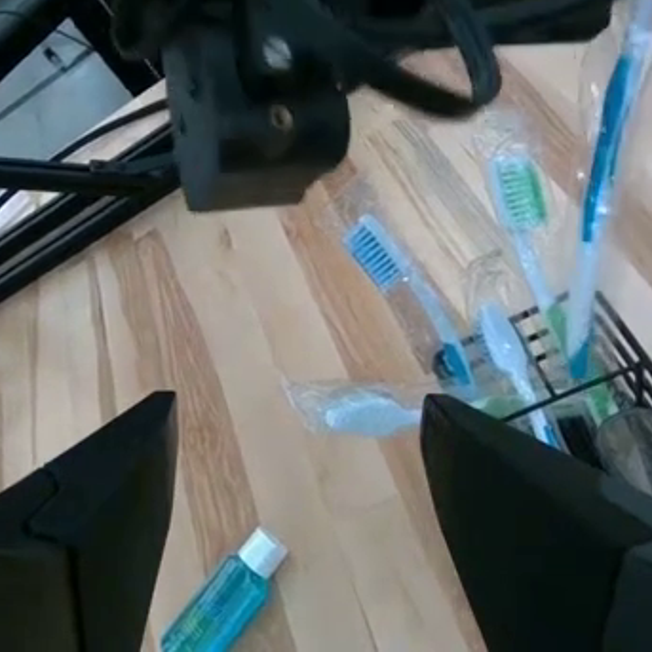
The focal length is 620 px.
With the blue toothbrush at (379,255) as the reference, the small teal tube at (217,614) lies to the left in the picture.
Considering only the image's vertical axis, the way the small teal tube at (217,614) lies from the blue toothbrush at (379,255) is down.
